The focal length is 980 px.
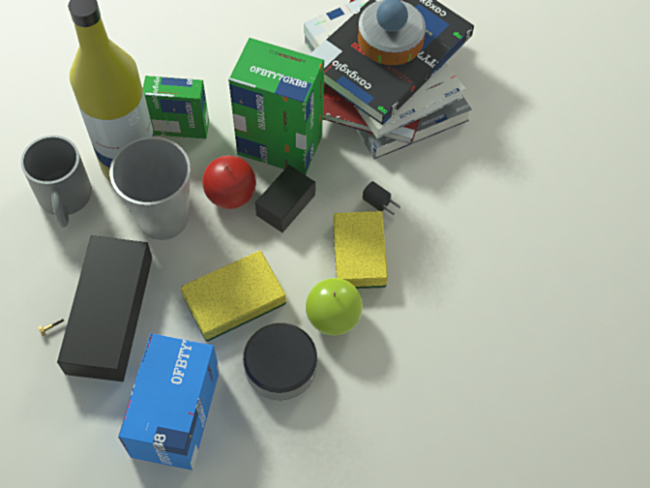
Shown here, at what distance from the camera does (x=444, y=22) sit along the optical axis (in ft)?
4.219

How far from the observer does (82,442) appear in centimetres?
110.9

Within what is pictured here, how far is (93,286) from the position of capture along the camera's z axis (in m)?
1.149

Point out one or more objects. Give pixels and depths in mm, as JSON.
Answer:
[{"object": "box", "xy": [277, 105], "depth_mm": 1150}, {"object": "can", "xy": [391, 42], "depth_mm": 1225}, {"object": "mug", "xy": [52, 167], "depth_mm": 1253}]

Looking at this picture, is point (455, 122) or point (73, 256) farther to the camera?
point (455, 122)

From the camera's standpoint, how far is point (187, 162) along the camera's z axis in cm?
114.5

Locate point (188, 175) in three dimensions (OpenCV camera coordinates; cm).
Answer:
(-15.8, -7.9, 113.7)

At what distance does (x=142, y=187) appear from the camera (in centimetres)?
122.1

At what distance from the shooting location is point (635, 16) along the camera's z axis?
1.404 m

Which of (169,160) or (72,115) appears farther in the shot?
(72,115)

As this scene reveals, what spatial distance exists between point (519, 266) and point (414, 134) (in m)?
0.217

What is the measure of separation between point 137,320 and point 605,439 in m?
0.565

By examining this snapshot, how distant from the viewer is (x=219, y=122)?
1307mm

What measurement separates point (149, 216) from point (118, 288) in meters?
0.090

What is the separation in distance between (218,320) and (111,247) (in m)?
0.155

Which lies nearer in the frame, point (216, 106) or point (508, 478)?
point (508, 478)

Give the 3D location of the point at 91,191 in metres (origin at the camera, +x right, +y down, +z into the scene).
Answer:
(-0.295, -0.067, 1.253)

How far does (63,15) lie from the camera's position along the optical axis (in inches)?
54.47
